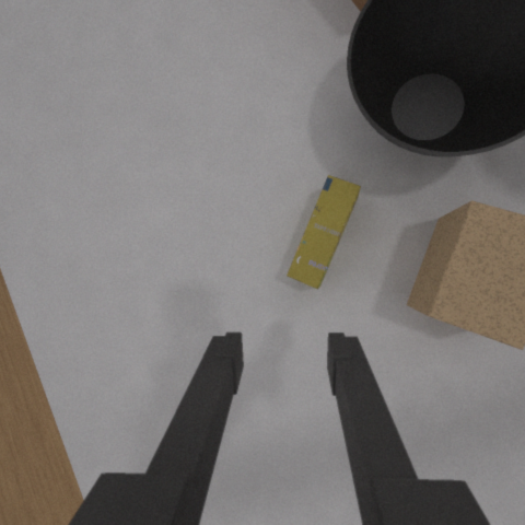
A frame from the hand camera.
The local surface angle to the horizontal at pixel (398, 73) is 55°.
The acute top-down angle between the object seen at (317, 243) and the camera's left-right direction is 67°.
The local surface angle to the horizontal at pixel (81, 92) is 0°.
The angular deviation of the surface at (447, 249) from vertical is 1°.
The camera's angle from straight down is 15°.
